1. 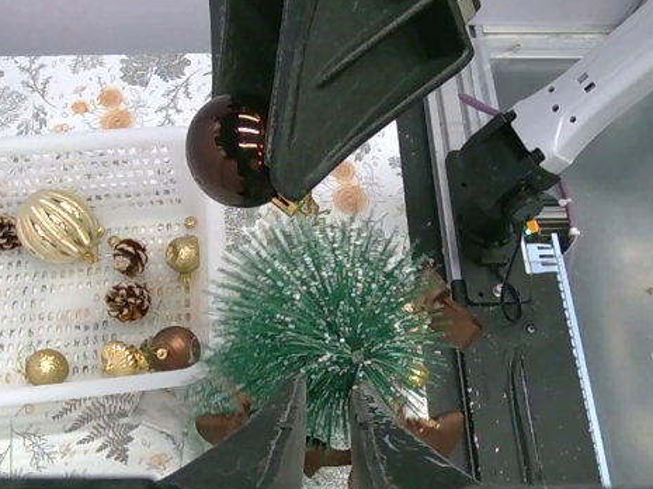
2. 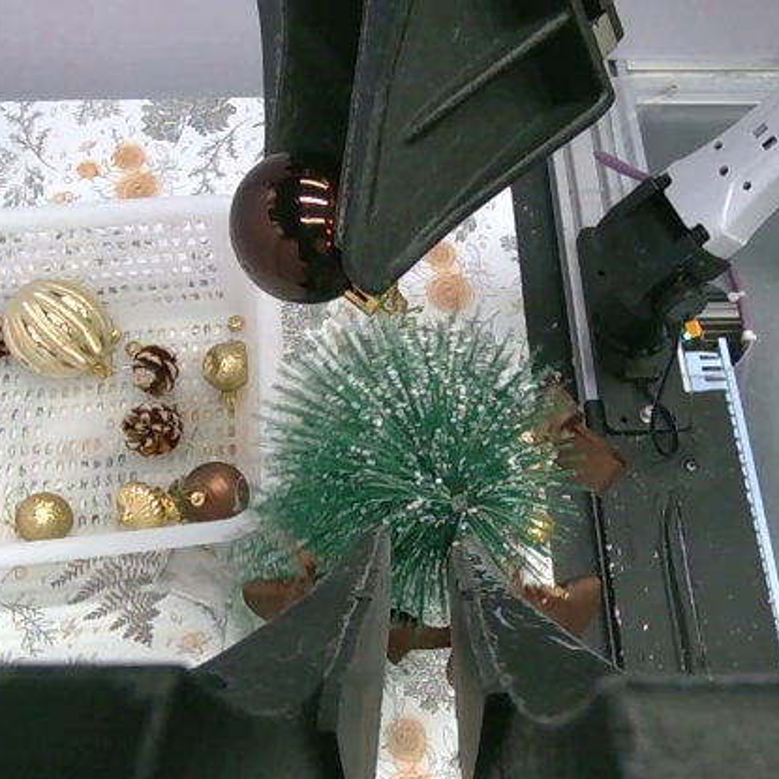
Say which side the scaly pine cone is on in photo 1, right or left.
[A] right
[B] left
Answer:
[B] left
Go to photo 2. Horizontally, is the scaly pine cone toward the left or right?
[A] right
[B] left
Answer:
[B] left
